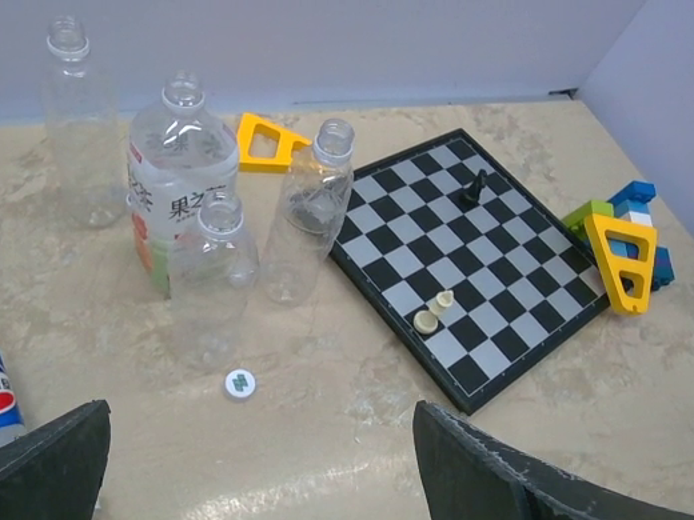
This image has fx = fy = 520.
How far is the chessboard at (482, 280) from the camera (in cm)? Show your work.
Real size ≈ 31.2 cm
Endpoints: (382, 160), (545, 355)
Size in the image = √((545 − 382)² + (355 − 160)²) = 254 px
Depth = focal length × real size ÷ size in the image = 520 × 31.2 ÷ 254 = 63.9 cm
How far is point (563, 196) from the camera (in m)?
0.749
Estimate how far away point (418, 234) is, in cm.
62.4
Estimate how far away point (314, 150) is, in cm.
41.6
